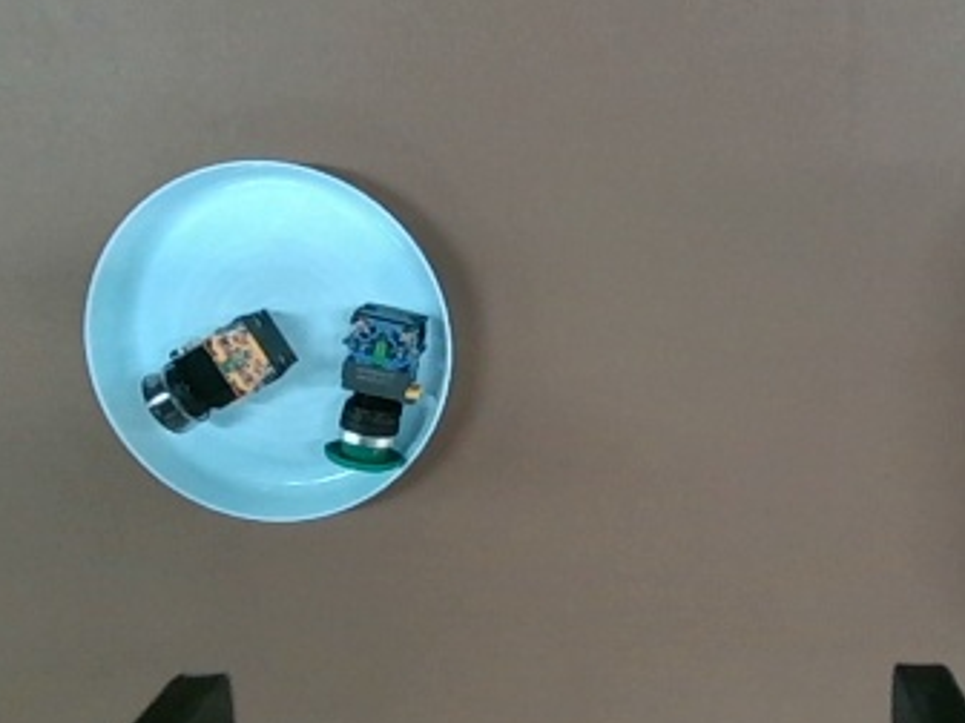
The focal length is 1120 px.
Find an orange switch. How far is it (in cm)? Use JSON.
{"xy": [219, 377], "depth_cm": 54.7}
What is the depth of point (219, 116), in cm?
55.3
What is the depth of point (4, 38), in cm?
55.0
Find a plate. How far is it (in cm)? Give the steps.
Pixel: (262, 248)
Endpoints: (84, 341), (452, 341)
Apparent size = 452 - 84 = 368 px
Real size ≈ 18.6 cm
Depth = focal length * real size / apparent size = 1120 * 18.6 / 368 = 56.6 cm
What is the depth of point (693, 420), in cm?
57.1
